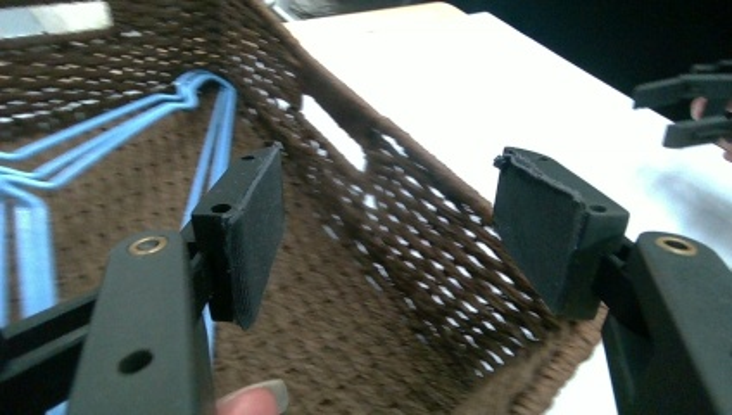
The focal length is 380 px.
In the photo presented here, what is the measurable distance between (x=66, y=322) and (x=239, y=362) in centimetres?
16.7

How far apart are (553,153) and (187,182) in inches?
15.25

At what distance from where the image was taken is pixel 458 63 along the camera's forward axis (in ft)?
1.760

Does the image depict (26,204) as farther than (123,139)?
No

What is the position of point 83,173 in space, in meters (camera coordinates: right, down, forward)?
(-0.216, -0.026, 0.284)

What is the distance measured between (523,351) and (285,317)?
0.142m

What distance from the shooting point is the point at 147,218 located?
0.884 feet

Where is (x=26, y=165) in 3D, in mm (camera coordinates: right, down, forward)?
(-254, -32, 278)

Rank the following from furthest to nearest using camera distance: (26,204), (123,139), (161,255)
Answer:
(123,139), (26,204), (161,255)

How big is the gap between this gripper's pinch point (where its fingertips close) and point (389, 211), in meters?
0.131

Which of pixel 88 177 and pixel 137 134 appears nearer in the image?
pixel 88 177

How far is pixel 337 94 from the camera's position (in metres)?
0.240

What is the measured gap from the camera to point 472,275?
203 millimetres

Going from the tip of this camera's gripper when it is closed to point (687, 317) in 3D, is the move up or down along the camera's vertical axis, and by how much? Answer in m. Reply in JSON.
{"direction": "down", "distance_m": 0.021}

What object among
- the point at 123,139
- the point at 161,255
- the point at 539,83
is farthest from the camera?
the point at 539,83

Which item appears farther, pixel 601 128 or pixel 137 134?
pixel 601 128

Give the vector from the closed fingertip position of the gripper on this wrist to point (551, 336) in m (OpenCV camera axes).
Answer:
(0.077, 0.061, 0.056)

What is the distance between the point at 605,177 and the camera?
0.422 m

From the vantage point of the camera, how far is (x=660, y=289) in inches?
2.47

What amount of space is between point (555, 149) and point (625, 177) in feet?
0.278

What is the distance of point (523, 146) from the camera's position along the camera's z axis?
43.0cm

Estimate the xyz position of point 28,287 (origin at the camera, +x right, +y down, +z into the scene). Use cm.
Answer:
(-20.2, 4.8, 22.3)

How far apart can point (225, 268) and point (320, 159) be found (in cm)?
20.1

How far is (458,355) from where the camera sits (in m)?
0.235

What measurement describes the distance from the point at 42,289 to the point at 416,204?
231 millimetres

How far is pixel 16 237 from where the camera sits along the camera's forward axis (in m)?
0.242

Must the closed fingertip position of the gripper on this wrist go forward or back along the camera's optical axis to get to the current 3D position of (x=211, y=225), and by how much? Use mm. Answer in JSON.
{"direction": "back", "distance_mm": 30}
